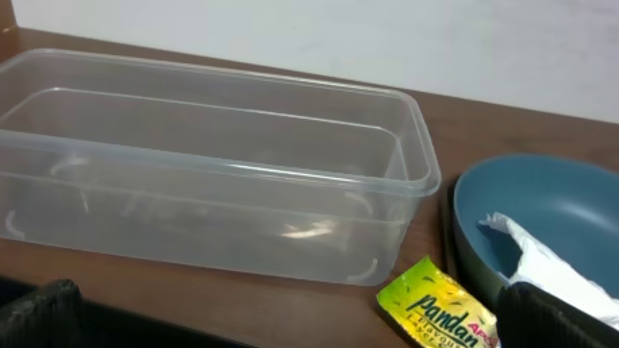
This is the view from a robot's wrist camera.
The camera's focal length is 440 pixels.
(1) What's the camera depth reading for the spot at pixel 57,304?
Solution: 0.084 m
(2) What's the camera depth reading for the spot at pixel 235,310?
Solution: 0.286 m
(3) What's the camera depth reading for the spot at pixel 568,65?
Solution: 0.547 m
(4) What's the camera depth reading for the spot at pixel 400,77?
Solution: 0.586 m
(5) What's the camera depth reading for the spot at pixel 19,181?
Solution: 0.273 m
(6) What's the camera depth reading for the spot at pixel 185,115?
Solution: 0.378 m
